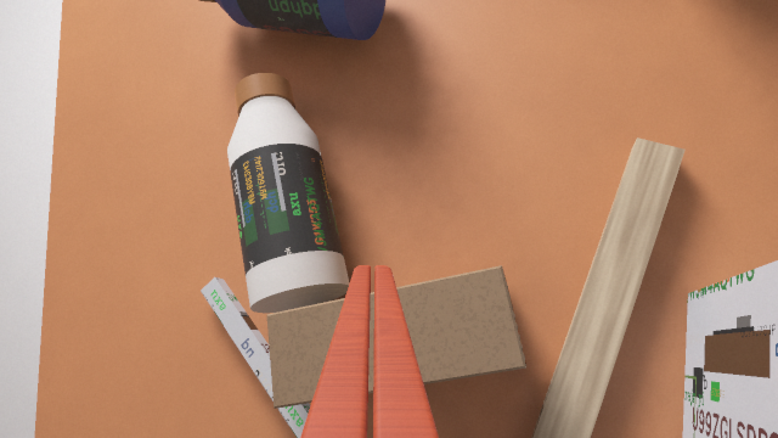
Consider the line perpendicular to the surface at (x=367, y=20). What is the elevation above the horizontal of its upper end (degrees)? 0
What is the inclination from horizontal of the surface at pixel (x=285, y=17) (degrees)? 81
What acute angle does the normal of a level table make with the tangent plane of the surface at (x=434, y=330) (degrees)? 90
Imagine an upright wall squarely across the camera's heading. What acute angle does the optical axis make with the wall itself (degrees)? 22
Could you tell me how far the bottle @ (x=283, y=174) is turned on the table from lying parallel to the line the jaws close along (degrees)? 75
